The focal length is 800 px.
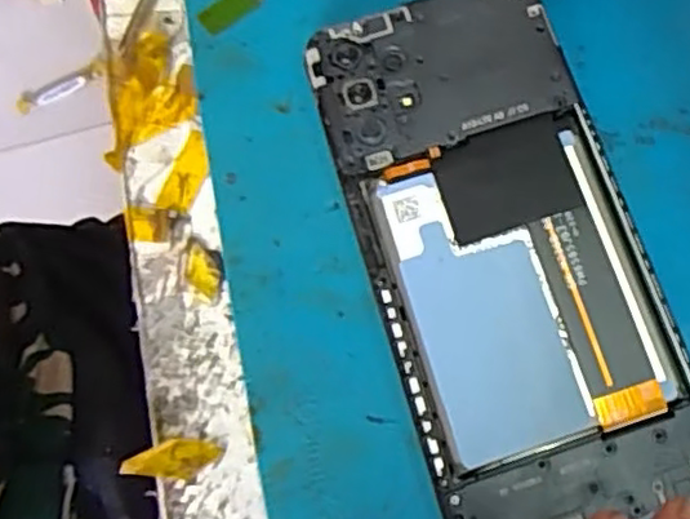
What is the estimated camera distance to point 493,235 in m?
0.21

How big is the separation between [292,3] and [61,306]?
27.9cm

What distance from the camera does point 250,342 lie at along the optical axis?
0.735 ft

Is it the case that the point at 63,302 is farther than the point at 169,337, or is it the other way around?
the point at 63,302

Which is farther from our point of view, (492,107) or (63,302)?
(63,302)

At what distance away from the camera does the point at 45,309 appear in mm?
471

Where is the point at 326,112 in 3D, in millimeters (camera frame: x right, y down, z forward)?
(-3, -41, 236)

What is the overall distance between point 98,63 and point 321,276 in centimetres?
128.6

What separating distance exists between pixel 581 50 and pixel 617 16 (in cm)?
1.8

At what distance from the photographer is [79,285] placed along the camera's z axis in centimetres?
50.1

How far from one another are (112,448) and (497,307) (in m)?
0.28

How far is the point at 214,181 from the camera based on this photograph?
0.24 m

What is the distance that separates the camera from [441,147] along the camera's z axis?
0.739 feet

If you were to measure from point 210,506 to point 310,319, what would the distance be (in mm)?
54

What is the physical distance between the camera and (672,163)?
8.63 inches

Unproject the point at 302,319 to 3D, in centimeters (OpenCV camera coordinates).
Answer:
(-1.0, 1.7, 22.3)

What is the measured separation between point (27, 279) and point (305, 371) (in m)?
0.31

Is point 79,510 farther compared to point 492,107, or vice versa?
point 79,510

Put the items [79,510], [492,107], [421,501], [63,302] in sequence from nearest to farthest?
[421,501]
[492,107]
[79,510]
[63,302]

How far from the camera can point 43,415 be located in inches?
16.33

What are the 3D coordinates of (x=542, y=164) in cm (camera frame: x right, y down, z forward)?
(5.5, -2.6, 21.8)

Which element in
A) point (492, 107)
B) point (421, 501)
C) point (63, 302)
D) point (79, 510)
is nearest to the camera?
point (421, 501)

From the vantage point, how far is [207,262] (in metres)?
0.23
